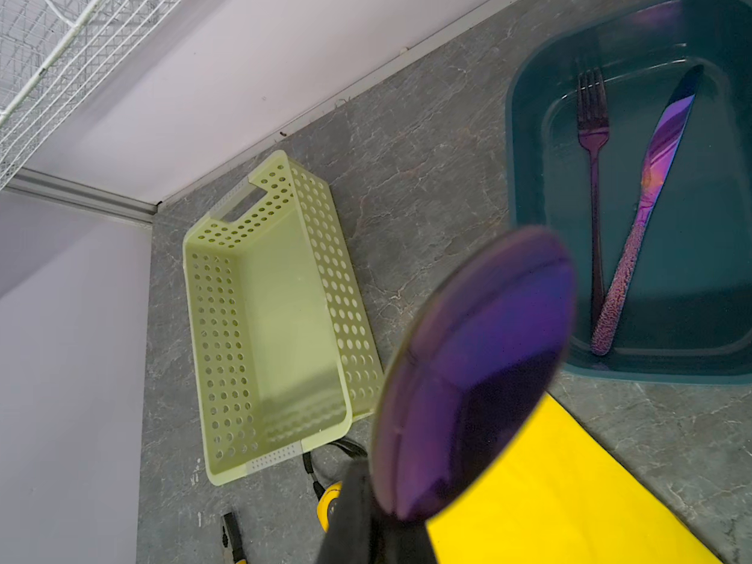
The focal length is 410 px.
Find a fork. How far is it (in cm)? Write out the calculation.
Pixel: (590, 84)
Edges: (590, 70), (602, 305)
Apparent size = √((602 − 590)² + (305 − 70)²) = 235 px
Actual size ≈ 18.6 cm
Depth = focal length × actual size / apparent size = 410 × 18.6 / 235 = 32.5 cm
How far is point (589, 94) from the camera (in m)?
0.351
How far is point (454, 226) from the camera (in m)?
0.415
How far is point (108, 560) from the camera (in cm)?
61.3
